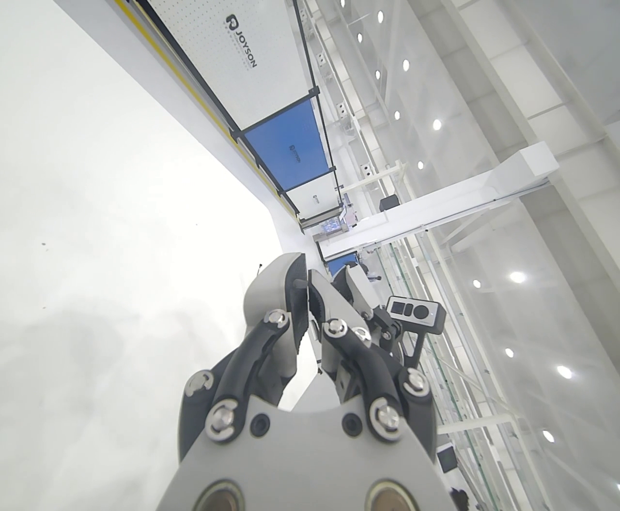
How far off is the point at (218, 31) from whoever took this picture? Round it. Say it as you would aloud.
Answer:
One hundred nineteen centimetres
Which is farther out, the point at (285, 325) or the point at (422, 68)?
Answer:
The point at (422, 68)
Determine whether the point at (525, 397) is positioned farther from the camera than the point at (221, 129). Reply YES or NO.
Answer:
YES
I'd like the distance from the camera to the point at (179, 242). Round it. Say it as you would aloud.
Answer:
Thirty centimetres
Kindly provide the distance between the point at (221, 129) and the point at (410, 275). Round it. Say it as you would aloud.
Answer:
Four hundred eleven centimetres
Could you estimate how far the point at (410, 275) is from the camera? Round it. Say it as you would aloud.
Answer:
Four hundred thirty-eight centimetres
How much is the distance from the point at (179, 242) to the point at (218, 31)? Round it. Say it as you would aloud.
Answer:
One hundred fifty-six centimetres
